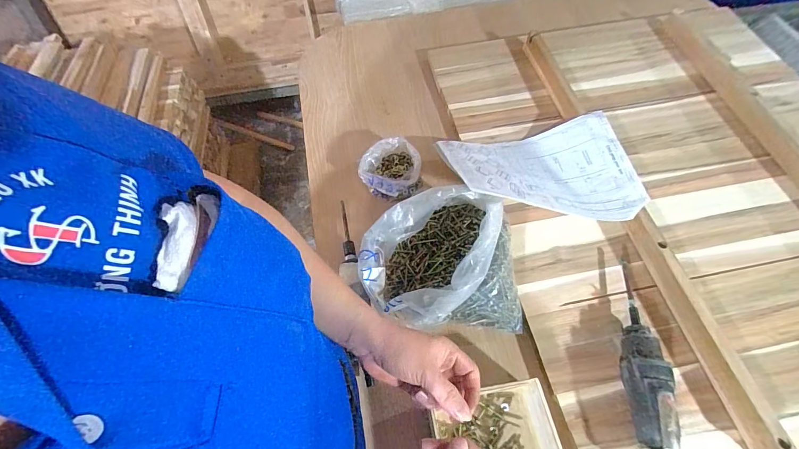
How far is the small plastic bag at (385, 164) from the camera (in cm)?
63.6
